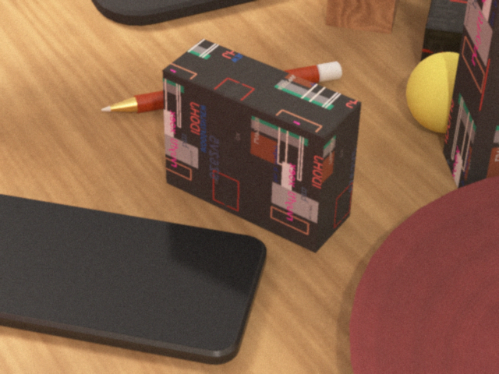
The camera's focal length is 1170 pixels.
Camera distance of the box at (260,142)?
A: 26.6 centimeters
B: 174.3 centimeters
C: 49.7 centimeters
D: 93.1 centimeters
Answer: C
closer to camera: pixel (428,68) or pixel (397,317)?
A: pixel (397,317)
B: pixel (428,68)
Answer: A
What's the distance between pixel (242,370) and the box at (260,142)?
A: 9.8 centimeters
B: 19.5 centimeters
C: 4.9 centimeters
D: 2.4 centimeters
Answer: A
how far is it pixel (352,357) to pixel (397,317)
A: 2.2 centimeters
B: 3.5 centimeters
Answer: B
